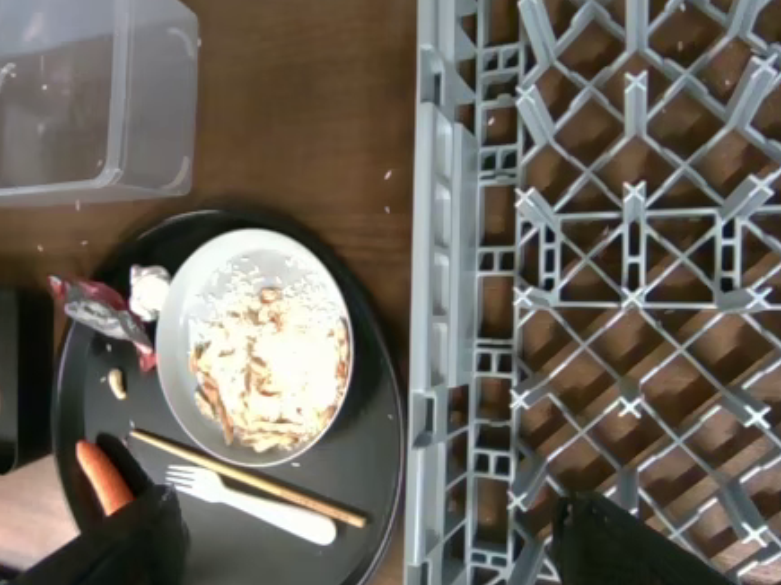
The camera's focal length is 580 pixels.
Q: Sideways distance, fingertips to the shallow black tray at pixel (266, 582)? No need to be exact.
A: 0.09 meters to the left to line up with the shallow black tray at pixel (266, 582).
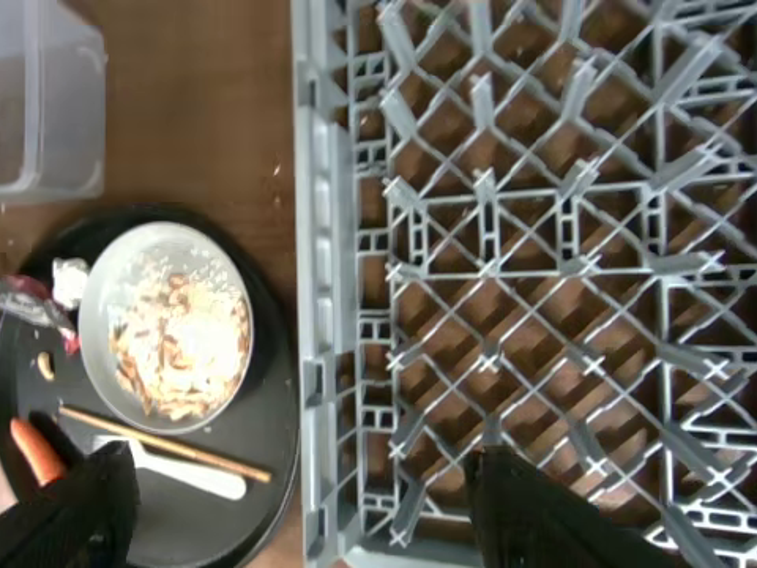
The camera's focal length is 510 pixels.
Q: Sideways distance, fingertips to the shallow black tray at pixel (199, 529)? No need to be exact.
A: 0.10 meters to the left to line up with the shallow black tray at pixel (199, 529).
